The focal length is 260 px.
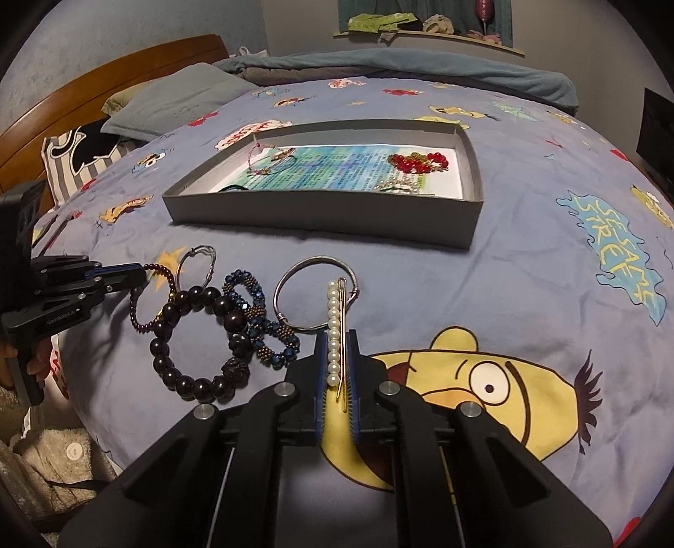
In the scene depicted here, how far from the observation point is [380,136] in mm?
288

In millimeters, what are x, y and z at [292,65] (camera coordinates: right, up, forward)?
(-202, 1034, 949)

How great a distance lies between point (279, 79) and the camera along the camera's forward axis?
98.3cm

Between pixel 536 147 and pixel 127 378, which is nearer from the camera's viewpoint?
pixel 127 378

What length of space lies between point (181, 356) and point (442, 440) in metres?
0.16

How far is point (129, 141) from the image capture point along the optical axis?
666 mm

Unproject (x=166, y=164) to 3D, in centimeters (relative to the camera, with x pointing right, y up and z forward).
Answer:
(-36.0, 24.2, 43.6)

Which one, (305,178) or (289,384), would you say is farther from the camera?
(305,178)

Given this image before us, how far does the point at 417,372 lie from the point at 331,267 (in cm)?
8.1

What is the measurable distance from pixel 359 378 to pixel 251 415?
40 mm

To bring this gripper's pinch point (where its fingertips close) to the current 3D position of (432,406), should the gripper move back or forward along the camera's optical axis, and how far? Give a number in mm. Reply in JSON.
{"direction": "back", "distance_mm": 56}

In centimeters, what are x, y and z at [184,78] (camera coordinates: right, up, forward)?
(-70.3, 93.2, 79.4)

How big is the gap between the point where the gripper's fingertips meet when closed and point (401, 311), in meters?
0.04

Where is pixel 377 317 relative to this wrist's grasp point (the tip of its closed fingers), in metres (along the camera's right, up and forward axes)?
(0.022, 0.015, 0.004)

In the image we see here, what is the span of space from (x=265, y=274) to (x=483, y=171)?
0.24 meters

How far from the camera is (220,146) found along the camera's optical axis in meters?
0.43

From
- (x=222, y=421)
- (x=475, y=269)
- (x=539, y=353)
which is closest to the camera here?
(x=222, y=421)

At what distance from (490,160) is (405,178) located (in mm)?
127

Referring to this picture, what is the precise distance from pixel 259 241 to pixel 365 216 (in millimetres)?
83

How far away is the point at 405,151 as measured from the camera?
0.27 m

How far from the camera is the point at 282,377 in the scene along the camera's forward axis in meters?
0.12

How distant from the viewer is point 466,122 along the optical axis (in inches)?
14.45

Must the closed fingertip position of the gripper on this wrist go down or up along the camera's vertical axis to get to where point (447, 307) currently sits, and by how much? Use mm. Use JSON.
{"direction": "up", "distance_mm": 20}

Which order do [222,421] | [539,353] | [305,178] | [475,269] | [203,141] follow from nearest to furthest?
[222,421] < [539,353] < [475,269] < [305,178] < [203,141]

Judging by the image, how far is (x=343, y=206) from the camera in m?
0.16

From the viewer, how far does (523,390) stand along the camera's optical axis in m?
0.09

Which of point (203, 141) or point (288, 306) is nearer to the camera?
point (288, 306)
